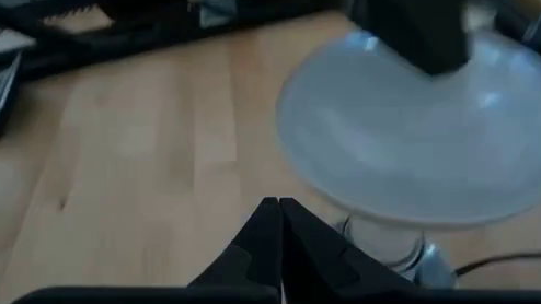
what is distance of the spot at <417, 13> to the camera
4.1 in
Determine whether the spot at <141, 232> or the spot at <236, 10> is closer to the camera.
the spot at <141, 232>
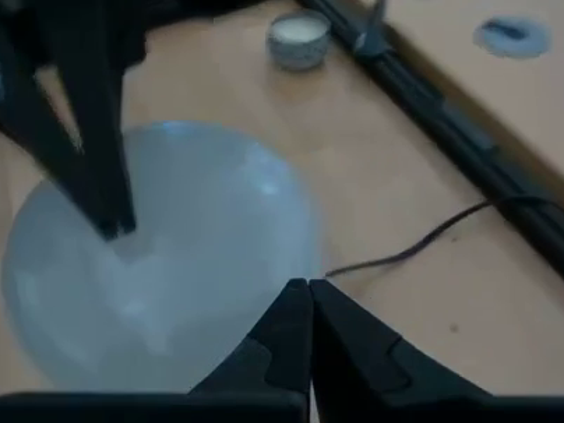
what is distance of the spot at <97, 87> to the camera
4.5 in
Determine whether the spot at <475, 66> or the spot at <267, 318> is closer to the camera.
the spot at <267, 318>
